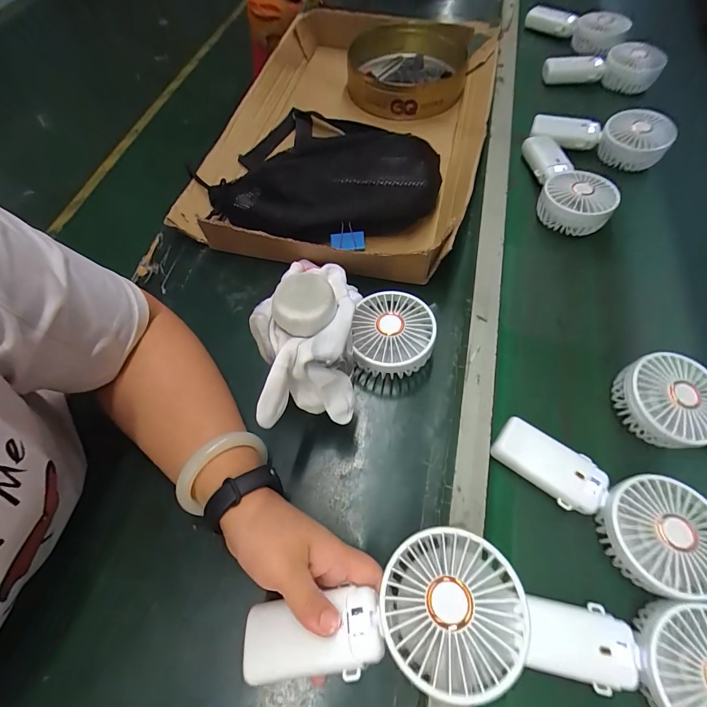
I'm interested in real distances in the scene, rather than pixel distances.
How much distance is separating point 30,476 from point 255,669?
18.7 centimetres

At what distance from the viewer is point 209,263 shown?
44.0 centimetres

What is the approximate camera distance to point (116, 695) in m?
0.269

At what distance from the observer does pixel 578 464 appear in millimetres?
322

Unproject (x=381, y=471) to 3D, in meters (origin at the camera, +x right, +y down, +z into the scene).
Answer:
(0.026, 0.109, 0.337)

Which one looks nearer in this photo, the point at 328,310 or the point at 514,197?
the point at 328,310

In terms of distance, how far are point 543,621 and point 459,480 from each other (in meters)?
0.115

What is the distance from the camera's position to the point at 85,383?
0.287 meters

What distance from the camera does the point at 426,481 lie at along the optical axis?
0.332m

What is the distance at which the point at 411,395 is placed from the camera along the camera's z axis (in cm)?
37.1

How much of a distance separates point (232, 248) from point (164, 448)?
251 mm

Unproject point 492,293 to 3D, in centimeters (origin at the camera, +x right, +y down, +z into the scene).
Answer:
(16.3, -7.0, 42.8)

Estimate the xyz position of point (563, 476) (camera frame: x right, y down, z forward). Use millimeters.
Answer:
(184, 108, 319)

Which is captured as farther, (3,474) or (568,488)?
(568,488)

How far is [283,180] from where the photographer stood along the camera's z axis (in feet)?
1.448

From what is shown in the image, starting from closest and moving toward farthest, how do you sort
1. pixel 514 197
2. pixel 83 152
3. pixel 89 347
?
pixel 89 347
pixel 514 197
pixel 83 152

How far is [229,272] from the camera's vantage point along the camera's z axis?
436 millimetres

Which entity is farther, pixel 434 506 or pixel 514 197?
pixel 514 197

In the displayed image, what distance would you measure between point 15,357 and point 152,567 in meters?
0.203

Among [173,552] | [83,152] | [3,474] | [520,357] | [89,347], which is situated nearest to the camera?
[3,474]

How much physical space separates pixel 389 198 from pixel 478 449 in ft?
0.981

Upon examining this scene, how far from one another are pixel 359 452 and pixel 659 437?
278 mm

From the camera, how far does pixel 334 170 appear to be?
42.7 cm
